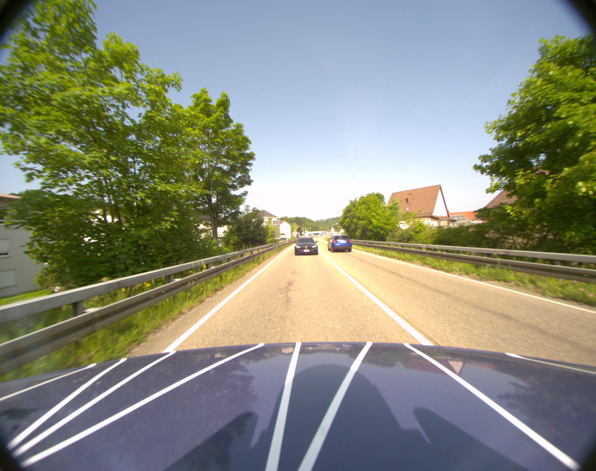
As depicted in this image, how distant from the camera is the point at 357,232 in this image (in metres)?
27.7

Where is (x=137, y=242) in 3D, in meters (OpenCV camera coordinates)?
(-4.68, 0.15, 6.07)

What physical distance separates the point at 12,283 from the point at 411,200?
55365 millimetres

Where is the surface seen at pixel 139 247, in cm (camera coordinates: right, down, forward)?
(-436, 27, 573)

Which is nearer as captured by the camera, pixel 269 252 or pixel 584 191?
pixel 584 191

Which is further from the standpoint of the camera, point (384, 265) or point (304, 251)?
point (304, 251)

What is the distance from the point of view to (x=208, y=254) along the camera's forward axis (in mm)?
10425

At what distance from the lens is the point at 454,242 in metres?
10.7

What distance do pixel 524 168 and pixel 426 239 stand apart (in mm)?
6755

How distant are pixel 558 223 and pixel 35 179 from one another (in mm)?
13964

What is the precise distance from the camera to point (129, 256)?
18.4ft

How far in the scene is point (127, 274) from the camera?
585cm

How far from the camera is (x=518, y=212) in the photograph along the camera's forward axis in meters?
6.90

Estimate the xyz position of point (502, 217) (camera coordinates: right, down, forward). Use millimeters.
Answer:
(7631, -767, 7834)

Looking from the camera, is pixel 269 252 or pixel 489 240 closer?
pixel 489 240

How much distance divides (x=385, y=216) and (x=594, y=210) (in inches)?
523

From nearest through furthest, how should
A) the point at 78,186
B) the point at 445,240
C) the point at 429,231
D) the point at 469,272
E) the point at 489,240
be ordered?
the point at 78,186, the point at 469,272, the point at 489,240, the point at 445,240, the point at 429,231

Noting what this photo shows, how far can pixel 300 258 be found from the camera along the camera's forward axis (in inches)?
615

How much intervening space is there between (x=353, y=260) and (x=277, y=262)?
4.87 metres

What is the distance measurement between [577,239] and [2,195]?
38448 mm

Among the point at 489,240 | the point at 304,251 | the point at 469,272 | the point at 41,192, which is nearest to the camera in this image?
the point at 41,192

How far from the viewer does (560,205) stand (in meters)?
6.05

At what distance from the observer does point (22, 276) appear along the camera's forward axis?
62.4ft
